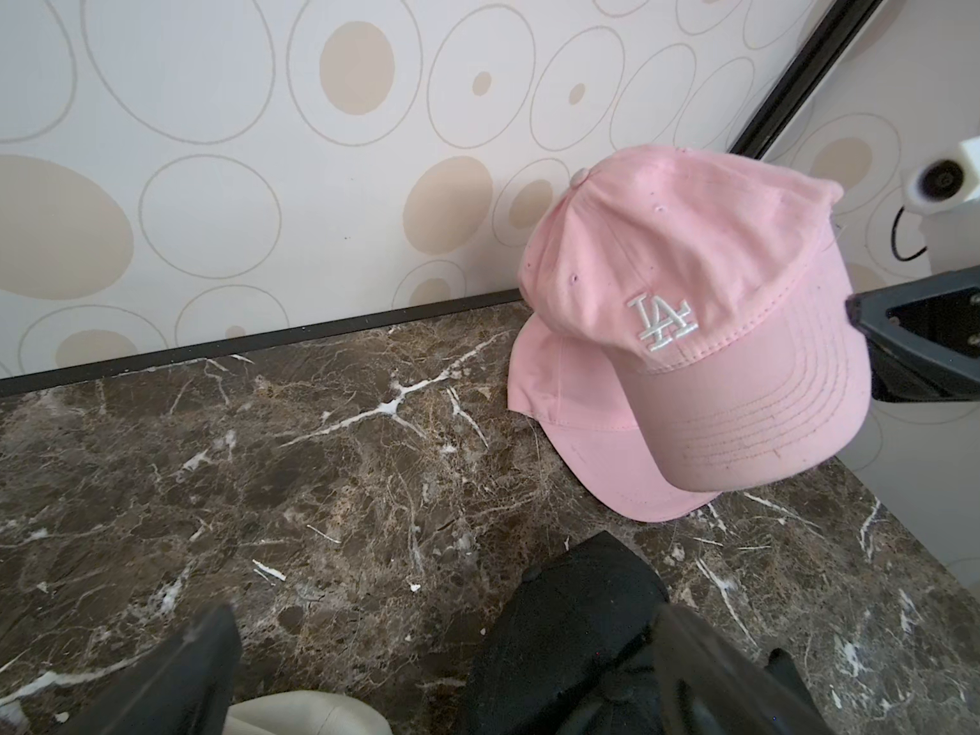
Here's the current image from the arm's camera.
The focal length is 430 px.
**Question:** is the brim at <747, 417> on the gripper's right side
(A) No
(B) Yes
**Answer:** (B)

**Question:** What is the depth gap between the gripper fingertips and the brim at <747, 417>, along the approach direction only?
(A) 0.102 m
(B) 0.147 m
**Answer:** (B)

